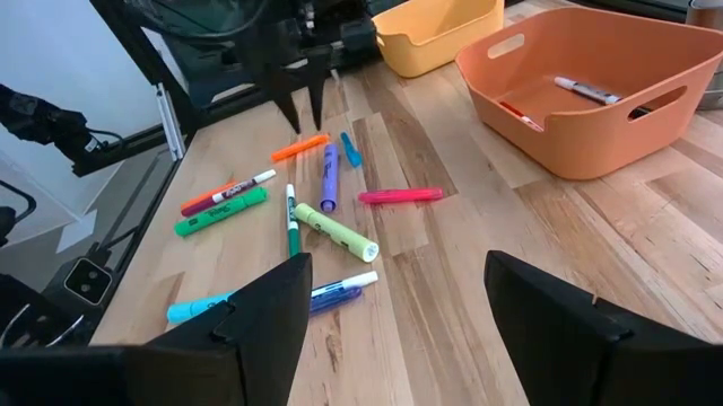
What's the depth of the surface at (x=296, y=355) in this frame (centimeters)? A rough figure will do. 9cm
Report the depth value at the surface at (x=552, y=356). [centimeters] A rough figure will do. 7cm
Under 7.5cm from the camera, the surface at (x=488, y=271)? no
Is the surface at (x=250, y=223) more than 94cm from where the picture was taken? no
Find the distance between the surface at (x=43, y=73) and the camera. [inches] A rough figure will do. 103in
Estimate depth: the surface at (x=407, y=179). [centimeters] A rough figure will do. 40cm
